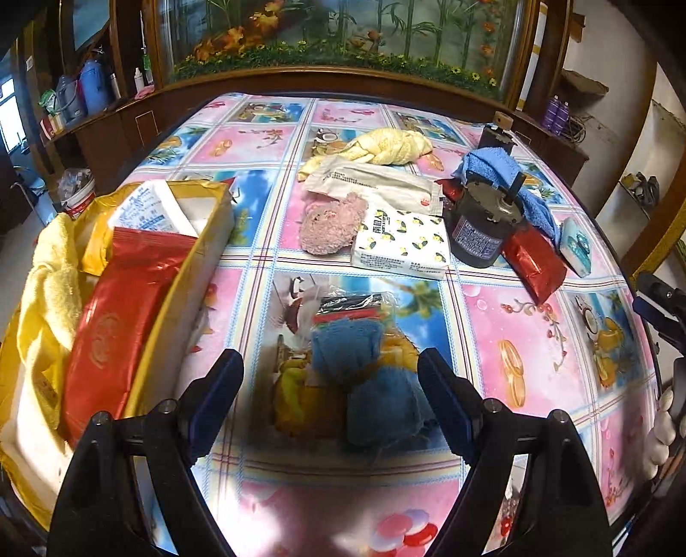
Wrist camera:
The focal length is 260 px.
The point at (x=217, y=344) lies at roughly 153 mm from the camera.
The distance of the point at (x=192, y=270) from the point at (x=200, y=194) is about 83 mm.
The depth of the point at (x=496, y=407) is 66 mm.
